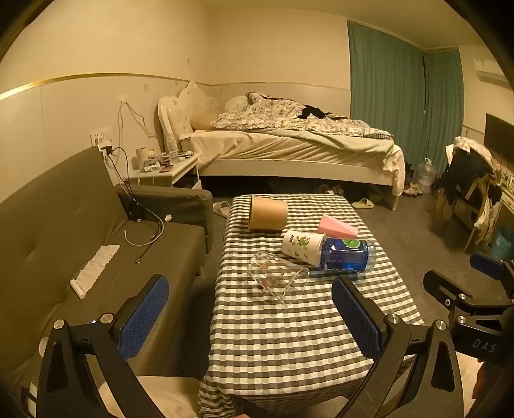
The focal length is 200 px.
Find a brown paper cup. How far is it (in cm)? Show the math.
Location: (268, 213)
Endpoints: (249, 212), (287, 217)
Size in the image = √((287 - 249)² + (217 - 212)²) = 38 px
Physical size ≈ 9.0 cm
Depth = focal length · physical size / size in the image = 200 · 9.0 / 38 = 47.4 cm
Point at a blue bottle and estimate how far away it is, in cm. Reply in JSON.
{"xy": [350, 256], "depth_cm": 34.1}
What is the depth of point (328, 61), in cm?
200.9
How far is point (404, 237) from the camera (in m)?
1.206
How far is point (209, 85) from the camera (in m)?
2.352
